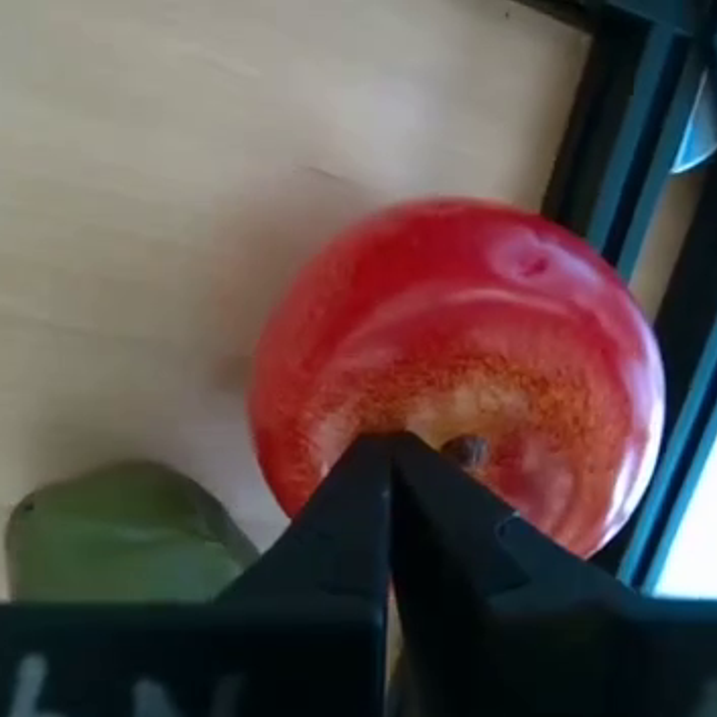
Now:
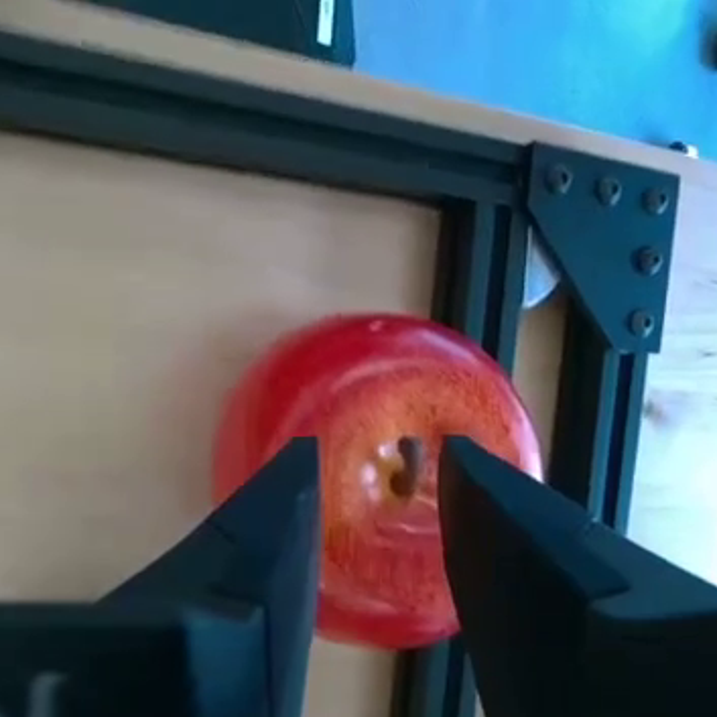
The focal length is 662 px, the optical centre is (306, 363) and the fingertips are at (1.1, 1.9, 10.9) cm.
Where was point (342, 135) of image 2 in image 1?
out of view
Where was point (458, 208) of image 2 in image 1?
[625, 30]
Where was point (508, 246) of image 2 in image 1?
[674, 93]
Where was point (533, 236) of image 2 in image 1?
[707, 82]
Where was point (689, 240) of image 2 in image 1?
out of view
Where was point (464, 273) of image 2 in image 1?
[611, 121]
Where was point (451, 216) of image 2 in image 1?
[606, 44]
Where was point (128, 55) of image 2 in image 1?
out of view
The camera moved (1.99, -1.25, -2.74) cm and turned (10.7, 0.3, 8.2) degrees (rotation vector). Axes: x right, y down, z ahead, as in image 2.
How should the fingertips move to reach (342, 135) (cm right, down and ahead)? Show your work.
Same point in image 1: out of view, so can't triangulate
Depth ~ 18.0 cm
Right of the camera = (x - centre x) * depth / focal length = (342 - 306) * 18.0 / 662 = 1.0 cm
Down from the camera = (y - centre y) * depth / focal length = (135 - 363) * 18.0 / 662 = -6.2 cm
Offset = (right, down, depth) - fingertips = (1.0, -6.2, 18.0) - (1.1, 1.9, 10.9) = (-0.1, -8.1, 7.1) cm
Between the fingers? no
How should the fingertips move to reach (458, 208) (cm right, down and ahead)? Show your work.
Same point in image 1: (625, 30)
Lens distortion: small
With the camera's turn undone = (625, 30) rotated by (-10.7, -0.3, -8.2) degrees = (558, 136)
Parallax in x = 558 - 458 = 100 px
Pixels from centre = 558 - 306 = 252 px
Depth = (focal length * move right - pixels from centre * move ahead) / parallax = (662 * 1.99 - 252 * (-2.74)) / 100 = (1317.38 - (-690.48)) / 100 = 2007.86 / 100 = 20.1 cm
Right of the camera = (x - centre x) * depth / focal length = (458 - 306) * 20.1 / 662 = 4.6 cm
Down from the camera = (y - centre y) * depth / focal length = (208 - 363) * 20.1 / 662 = -4.7 cm
Offset = (right, down, depth) - fingertips = (4.6, -4.7, 20.1) - (1.1, 1.9, 10.9) = (3.5, -6.6, 9.2) cm
Between the fingers? no
